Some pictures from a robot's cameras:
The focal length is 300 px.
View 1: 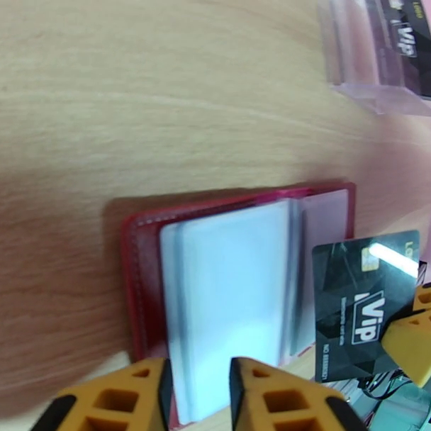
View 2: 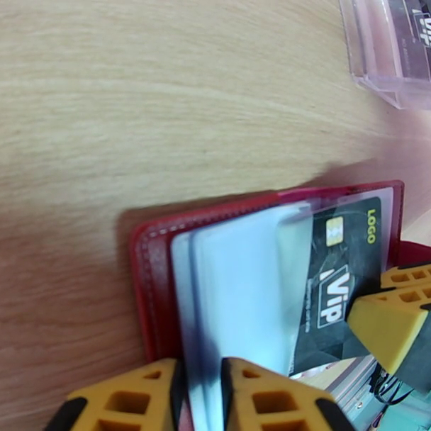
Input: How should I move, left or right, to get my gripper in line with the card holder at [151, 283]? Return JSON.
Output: {"result": "left"}
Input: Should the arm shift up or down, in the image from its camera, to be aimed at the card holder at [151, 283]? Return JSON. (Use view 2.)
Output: {"result": "up"}
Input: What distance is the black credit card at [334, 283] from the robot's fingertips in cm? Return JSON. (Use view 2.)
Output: {"result_cm": 6.7}
